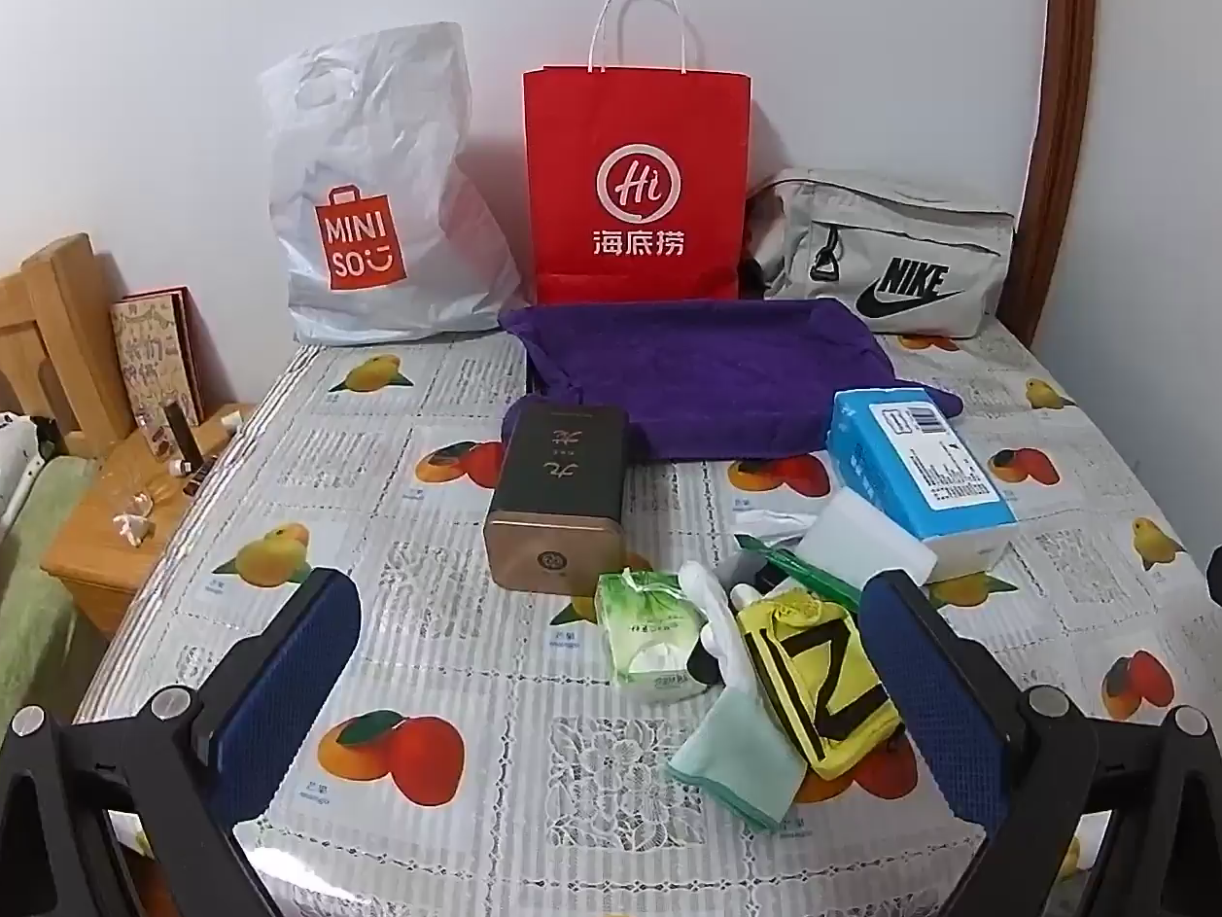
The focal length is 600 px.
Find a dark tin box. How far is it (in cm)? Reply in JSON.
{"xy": [564, 497], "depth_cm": 34.8}
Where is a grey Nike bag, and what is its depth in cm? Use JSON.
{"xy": [890, 259], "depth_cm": 60.7}
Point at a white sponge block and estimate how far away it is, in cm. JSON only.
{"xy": [875, 541], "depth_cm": 32.6}
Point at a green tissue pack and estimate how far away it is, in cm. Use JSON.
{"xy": [656, 638], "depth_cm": 30.7}
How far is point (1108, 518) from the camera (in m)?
0.396
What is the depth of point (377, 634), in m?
0.328
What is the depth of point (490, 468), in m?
0.458
